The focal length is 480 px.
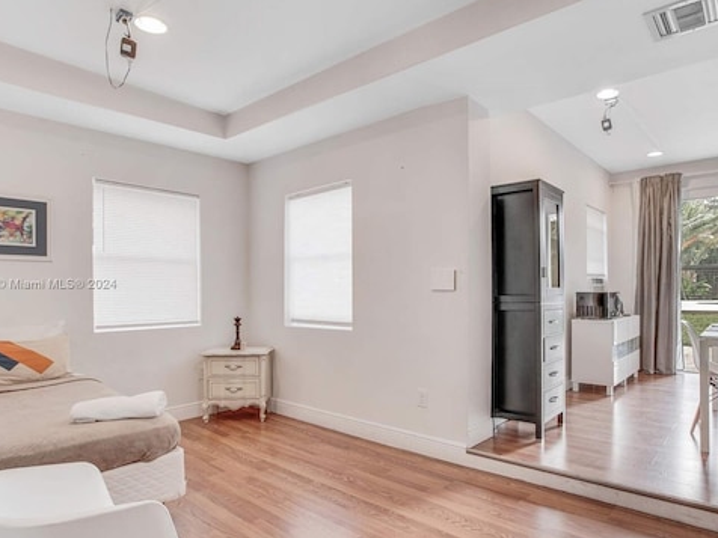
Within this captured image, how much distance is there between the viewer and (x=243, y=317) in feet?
16.5

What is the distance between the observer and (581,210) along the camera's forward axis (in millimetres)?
5280

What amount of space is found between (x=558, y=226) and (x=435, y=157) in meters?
1.14

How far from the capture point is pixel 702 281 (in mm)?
5591

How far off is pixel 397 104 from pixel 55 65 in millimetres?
2322

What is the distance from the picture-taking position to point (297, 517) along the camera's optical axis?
8.30 feet

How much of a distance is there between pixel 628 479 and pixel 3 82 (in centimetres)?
448

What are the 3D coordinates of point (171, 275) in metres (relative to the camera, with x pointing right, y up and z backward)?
(-1.70, -0.06, -4.57)

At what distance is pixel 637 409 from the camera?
13.1ft

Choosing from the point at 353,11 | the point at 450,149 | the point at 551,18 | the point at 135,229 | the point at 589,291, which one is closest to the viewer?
the point at 551,18

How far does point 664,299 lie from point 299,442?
472 cm

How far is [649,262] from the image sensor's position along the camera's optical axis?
5.75 metres

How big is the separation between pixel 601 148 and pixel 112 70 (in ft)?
15.6

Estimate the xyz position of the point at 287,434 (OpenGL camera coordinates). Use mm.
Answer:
(-579, -1376, -3993)

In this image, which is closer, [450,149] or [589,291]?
[450,149]

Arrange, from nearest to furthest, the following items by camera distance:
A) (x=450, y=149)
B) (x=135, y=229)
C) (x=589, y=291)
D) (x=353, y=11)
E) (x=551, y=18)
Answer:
(x=551, y=18) < (x=353, y=11) < (x=450, y=149) < (x=135, y=229) < (x=589, y=291)

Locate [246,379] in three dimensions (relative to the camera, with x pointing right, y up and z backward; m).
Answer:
(-1.01, -1.01, -4.48)

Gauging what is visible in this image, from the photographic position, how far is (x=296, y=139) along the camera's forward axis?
14.2 feet

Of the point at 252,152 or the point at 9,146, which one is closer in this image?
the point at 9,146

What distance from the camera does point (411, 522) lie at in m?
2.42

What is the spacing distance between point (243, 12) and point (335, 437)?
3.04 meters

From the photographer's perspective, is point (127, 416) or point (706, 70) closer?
point (127, 416)

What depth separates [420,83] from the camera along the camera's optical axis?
313 cm
